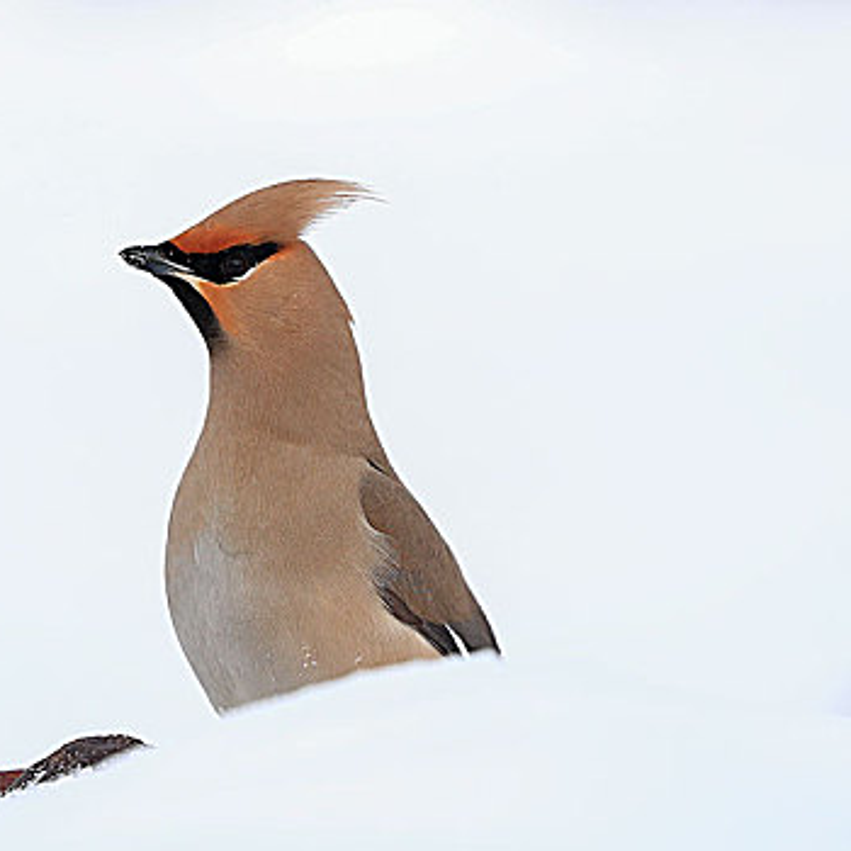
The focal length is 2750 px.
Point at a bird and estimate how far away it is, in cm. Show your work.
Location: (295, 472)
Edges: (241, 200), (334, 677)
Size in the image = sqrt((334 - 241)^2 + (677 - 200)^2) = 486 px
Real size: about 11.2 cm
Distance from the camera = focal length * real size / size in the image = 2750 * 11.2 / 486 = 63.4 cm
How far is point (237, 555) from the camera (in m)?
0.61
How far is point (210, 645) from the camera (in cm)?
61.4
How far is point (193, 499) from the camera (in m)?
0.63
